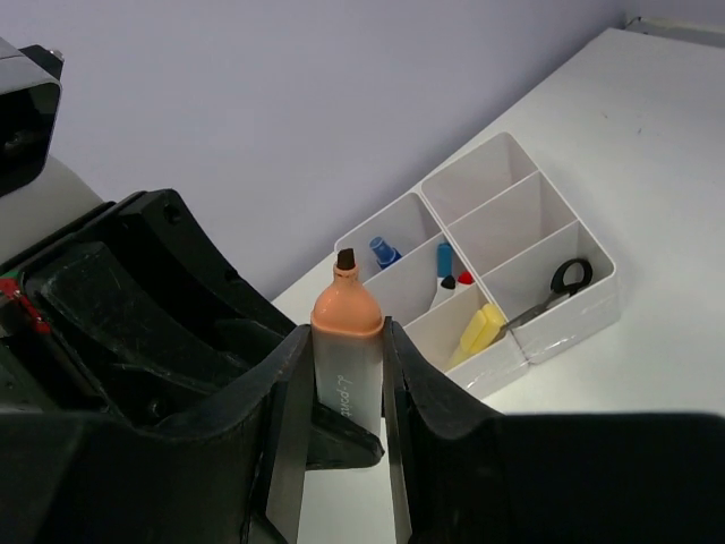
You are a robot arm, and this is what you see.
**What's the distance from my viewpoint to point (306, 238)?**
63.9 centimeters

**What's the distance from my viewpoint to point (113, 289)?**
13.5 centimeters

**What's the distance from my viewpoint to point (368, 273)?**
42.9 centimeters

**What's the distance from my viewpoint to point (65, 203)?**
14.8 centimeters

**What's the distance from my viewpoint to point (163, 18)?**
43.4 centimeters

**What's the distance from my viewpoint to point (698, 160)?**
42.9 centimeters

